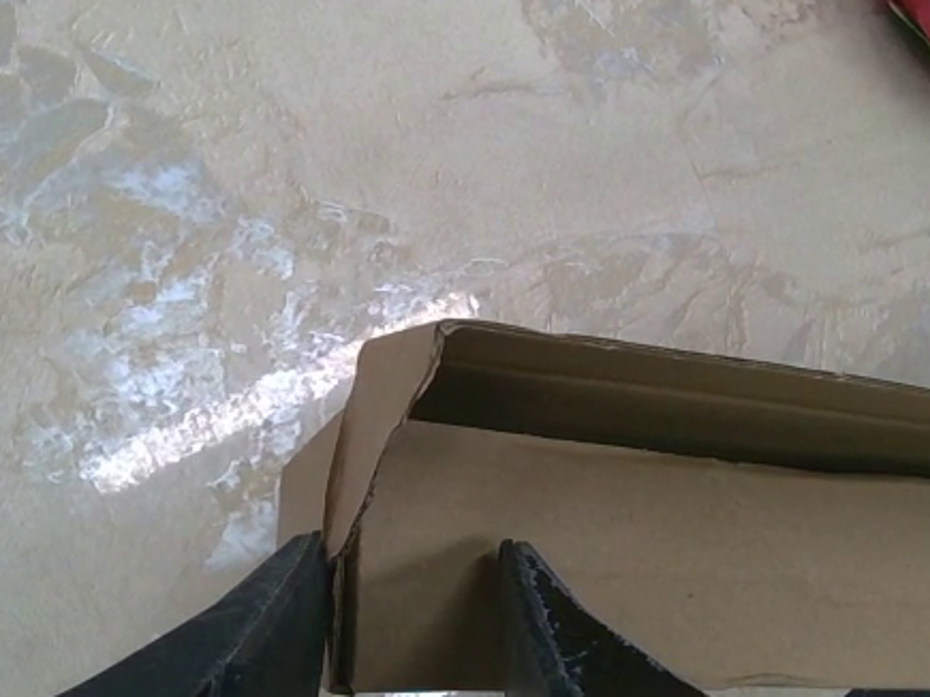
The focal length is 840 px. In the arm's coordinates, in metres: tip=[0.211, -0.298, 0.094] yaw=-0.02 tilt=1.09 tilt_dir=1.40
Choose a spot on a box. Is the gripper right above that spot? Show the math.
Box: pixel (770, 524)
Spot straight below the gripper: (410, 564)
Offset right in the picture ≈ 0.078 m
Offset up in the picture ≈ 0.010 m
Picture right, in the arm's axes = (cos(yaw), sin(yaw)) = (cos(-0.02), sin(-0.02)) = (1.000, -0.020)
Picture up, in the arm's axes = (-sin(yaw), cos(yaw)) = (0.020, 1.000)
Move = offset right × picture right + offset up × picture up = 0.078 × (1.000, -0.020) + 0.010 × (0.020, 1.000) = (0.078, 0.008) m
New position = tip + move = (0.211, -0.298) + (0.078, 0.008) = (0.289, -0.290) m
Length of the move = √(0.078² + 0.008²) = 0.078 m
Lined up (within 0.02 m)? 0.078 ≥ 0.02, so no
